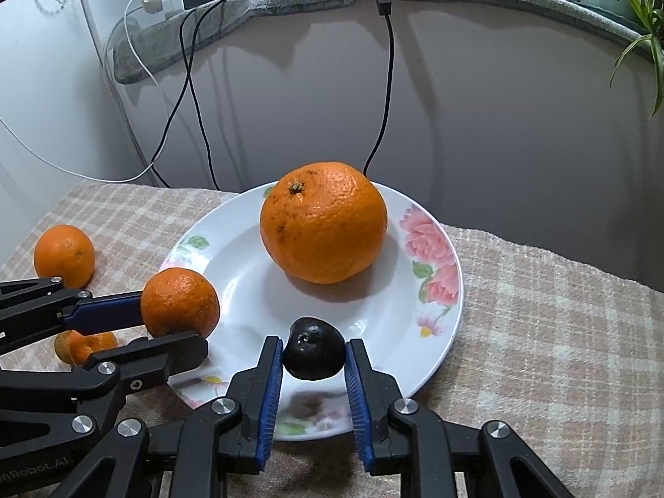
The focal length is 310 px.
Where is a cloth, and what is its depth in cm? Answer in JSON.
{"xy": [538, 365], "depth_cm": 13.4}
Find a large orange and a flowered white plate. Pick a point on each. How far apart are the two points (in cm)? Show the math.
Large orange: at (323, 218), depth ≈ 15.0 cm
Flowered white plate: at (402, 304), depth ≈ 16.1 cm
Offset in the image plane ≈ 6.1 cm
Depth offset = 16.1 - 15.0 = 1.1 cm
Straight-line distance = sqrt(offset in the image plane^2 + depth offset^2) = sqrt(6.1^2 + 1.1^2) = 6.2 cm
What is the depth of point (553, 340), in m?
0.141
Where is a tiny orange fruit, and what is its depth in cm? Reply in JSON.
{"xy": [178, 299], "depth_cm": 12.6}
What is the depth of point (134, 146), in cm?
50.6
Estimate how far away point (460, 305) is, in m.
0.133
